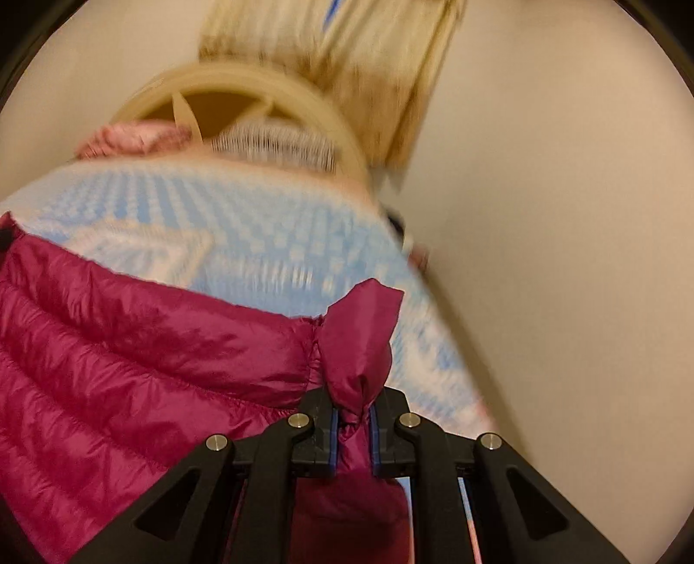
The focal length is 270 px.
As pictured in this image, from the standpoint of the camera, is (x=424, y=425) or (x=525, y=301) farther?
(x=525, y=301)

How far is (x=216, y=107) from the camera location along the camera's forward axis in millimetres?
1101

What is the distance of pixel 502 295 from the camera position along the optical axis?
3.899ft

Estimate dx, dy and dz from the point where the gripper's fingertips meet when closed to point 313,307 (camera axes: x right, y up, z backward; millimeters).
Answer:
(-49, 23, -234)

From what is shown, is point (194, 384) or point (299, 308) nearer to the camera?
point (194, 384)

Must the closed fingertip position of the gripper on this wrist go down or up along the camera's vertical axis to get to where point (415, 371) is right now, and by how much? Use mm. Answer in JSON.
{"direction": "down", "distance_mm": 56}

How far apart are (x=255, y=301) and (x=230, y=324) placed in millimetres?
199

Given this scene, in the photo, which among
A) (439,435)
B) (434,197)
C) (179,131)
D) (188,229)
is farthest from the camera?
(434,197)

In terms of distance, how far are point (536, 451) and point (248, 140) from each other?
1874 mm

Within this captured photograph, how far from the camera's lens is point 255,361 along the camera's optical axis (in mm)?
135

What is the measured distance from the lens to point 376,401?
87 millimetres

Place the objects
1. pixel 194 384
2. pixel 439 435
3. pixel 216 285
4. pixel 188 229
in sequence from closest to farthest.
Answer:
pixel 439 435
pixel 194 384
pixel 216 285
pixel 188 229

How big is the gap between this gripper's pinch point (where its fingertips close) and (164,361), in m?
0.114

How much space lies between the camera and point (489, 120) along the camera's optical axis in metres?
1.289

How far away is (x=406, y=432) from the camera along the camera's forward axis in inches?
2.75

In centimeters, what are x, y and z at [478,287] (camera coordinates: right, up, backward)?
(72.4, 5.5, -137.1)

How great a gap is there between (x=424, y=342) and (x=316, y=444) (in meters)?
0.341

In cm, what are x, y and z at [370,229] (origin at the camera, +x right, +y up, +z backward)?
(5.9, 18.3, -70.1)

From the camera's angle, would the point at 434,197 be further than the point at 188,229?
Yes

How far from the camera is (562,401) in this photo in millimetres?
729

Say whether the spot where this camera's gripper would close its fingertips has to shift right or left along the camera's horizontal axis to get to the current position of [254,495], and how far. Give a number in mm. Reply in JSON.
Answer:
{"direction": "left", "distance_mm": 22}

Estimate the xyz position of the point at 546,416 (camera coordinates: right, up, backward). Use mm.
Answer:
(799, -478, -781)

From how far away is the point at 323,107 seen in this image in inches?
47.04

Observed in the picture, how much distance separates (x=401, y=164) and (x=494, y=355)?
3.893 feet

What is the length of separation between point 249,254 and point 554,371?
1.120 m

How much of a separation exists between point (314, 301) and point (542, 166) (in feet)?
4.263

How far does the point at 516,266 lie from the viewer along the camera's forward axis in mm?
1109
